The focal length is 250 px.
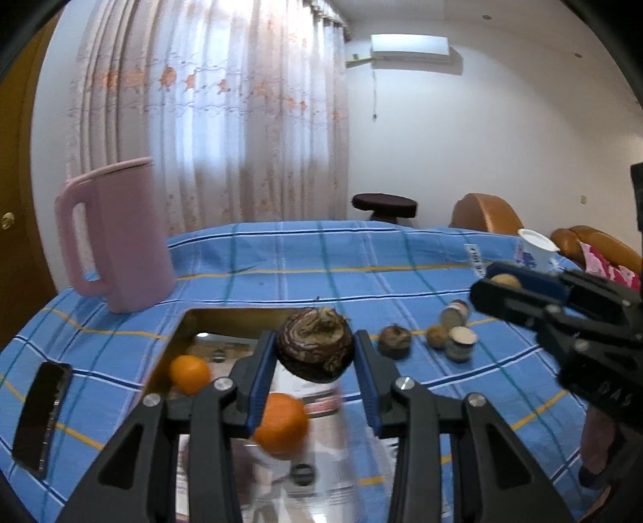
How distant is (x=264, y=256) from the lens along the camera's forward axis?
0.407 meters

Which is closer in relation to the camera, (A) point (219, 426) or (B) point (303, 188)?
(A) point (219, 426)

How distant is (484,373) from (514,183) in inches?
105.79

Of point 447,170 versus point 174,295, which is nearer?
point 174,295

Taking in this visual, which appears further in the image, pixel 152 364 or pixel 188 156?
pixel 188 156

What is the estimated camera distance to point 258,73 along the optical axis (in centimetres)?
101.9

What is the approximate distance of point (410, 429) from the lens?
0.184 feet

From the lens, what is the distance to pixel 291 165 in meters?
1.608

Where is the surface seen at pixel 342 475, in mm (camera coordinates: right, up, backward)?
(19, -140, -129)

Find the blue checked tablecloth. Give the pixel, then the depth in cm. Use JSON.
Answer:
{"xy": [281, 258], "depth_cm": 40.8}

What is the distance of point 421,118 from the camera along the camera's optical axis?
6.365 ft

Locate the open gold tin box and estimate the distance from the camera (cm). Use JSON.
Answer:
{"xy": [189, 322], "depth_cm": 23.3}

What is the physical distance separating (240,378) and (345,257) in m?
0.348

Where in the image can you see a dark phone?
[42, 416]

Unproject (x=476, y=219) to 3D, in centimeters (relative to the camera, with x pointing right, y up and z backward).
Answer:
(102.2, 34.8, -127.4)

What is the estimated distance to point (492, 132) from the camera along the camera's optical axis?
5.483 feet

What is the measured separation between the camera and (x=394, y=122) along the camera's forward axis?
81.70 inches

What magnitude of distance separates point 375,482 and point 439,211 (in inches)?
103.50

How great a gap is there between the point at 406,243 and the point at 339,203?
2110 mm

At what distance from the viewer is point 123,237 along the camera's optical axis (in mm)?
256
